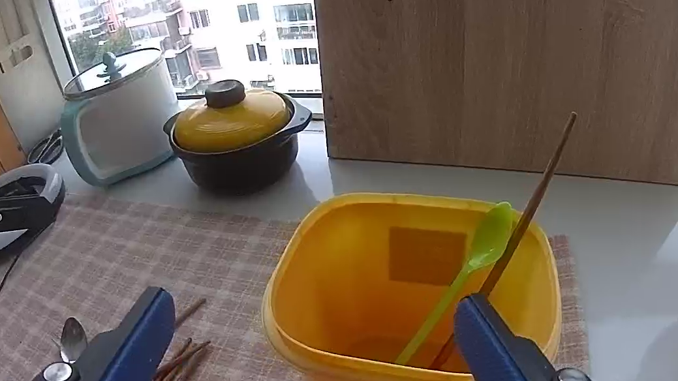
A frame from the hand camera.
Would cropping away the left half of this picture keep the yellow lid in view?
(A) no (B) yes

A

With the least rotation, the arm should get the yellow lid off the edge of the image. Should the camera yaw left or right?
(A) left (B) right

B

